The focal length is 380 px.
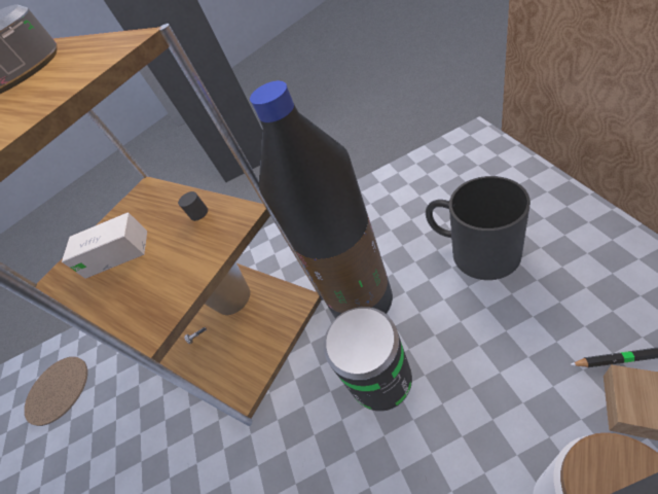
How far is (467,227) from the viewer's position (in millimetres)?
419

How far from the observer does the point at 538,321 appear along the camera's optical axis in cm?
43.1

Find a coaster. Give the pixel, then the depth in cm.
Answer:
(56, 391), 56.9 cm

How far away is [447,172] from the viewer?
616 millimetres

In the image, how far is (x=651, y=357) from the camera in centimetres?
37.1

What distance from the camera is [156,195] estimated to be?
470 millimetres

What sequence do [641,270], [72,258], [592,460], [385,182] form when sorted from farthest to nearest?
[385,182]
[641,270]
[72,258]
[592,460]

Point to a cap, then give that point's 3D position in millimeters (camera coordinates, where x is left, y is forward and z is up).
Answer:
[192,206], at (144, 399, 43)

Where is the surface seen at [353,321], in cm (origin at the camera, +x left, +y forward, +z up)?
(-2.4, 37.5, -7.4)

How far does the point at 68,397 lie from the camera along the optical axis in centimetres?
55.5

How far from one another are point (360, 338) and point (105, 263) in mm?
278

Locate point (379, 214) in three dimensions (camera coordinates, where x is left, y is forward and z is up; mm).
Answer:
(-81, 603, 52)

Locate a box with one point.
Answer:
[105, 246]

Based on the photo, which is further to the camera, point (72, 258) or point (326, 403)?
point (326, 403)

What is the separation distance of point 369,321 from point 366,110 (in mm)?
2118

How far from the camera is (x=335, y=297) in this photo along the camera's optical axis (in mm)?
437

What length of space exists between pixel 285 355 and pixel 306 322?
0.05 metres

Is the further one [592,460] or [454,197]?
[454,197]

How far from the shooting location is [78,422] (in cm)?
52.8

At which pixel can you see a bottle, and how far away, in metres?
(319, 205), 0.321 metres

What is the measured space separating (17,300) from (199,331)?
88.59 inches
